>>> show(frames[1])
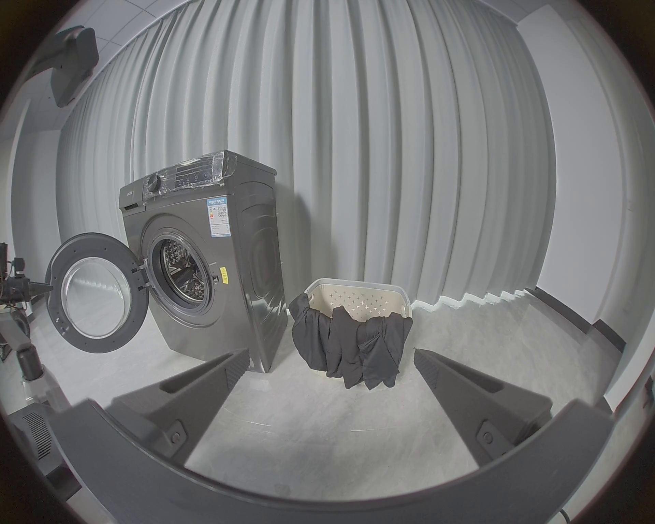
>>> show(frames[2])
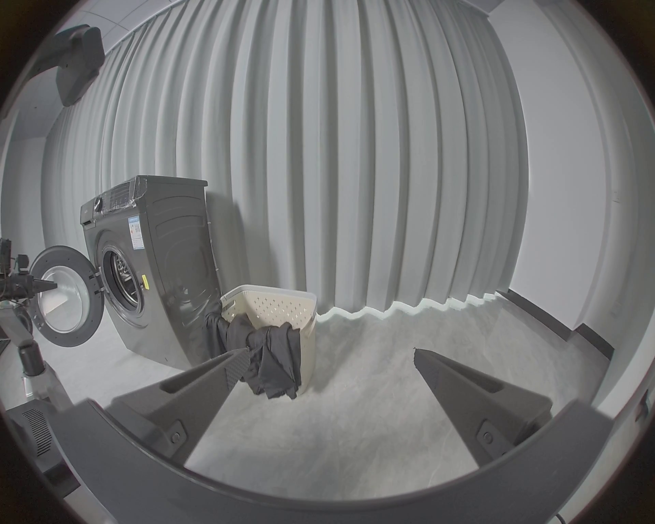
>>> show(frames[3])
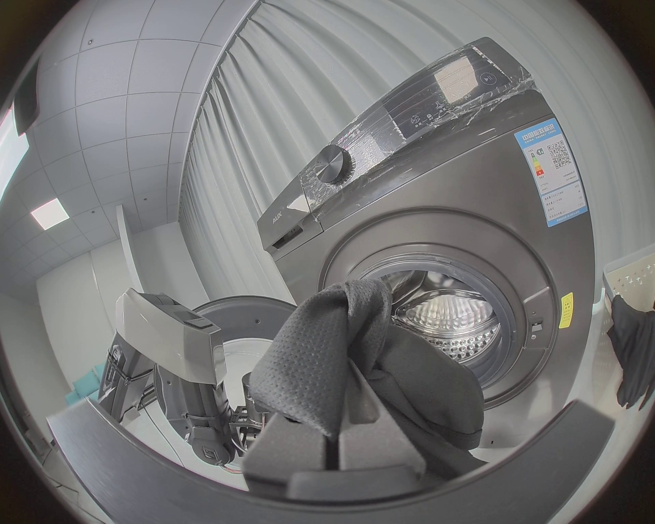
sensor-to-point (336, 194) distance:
268 millimeters.
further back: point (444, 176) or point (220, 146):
Point (220, 146).
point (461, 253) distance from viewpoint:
202 millimeters.
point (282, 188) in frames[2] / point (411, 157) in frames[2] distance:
750 millimeters.
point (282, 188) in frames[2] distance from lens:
881 millimeters.
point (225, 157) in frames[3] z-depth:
1343 millimeters.
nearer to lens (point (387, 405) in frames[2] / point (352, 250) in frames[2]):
Point (387, 405) in frames[2].
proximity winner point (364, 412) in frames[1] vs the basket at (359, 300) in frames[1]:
Point (364, 412) in frames[1].
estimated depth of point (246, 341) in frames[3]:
321 millimeters.
